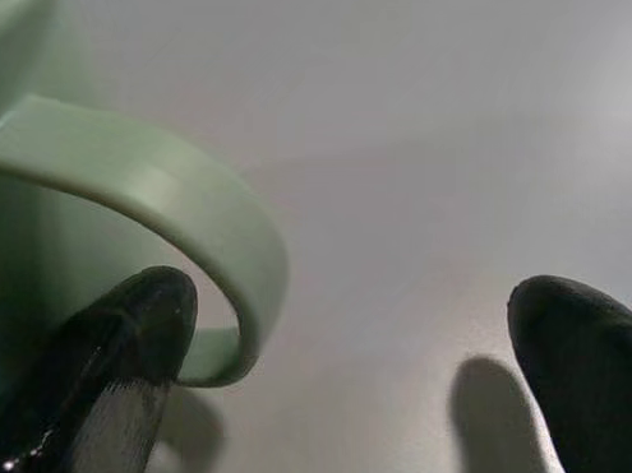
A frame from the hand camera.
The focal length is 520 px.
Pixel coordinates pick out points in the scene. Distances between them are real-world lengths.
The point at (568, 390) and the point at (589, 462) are 11 millimetres apart.
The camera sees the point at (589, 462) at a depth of 77 millimetres.
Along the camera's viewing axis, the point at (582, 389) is 80 millimetres out.
